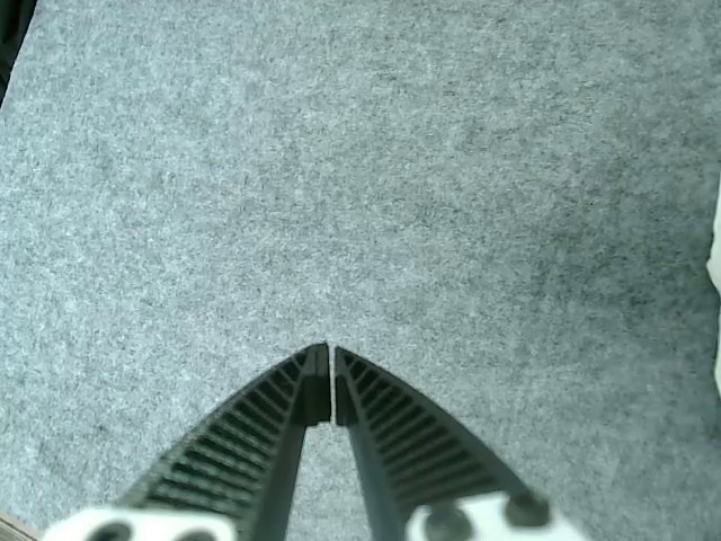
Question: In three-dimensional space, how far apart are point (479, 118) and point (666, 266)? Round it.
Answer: approx 0.11 m

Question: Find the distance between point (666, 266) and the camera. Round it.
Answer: 0.24 m.

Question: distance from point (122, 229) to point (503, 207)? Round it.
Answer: Close to 0.23 m.

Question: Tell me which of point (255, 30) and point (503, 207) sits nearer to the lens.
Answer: That's point (503, 207).

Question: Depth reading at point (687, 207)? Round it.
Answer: The depth is 0.24 m.

